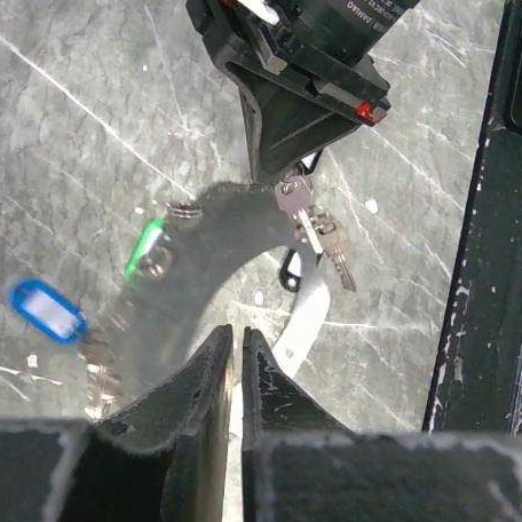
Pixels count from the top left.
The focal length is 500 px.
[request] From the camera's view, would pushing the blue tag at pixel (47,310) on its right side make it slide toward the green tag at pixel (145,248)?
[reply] no
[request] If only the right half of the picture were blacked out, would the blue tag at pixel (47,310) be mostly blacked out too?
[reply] no
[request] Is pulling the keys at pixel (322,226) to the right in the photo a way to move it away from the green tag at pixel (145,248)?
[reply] yes
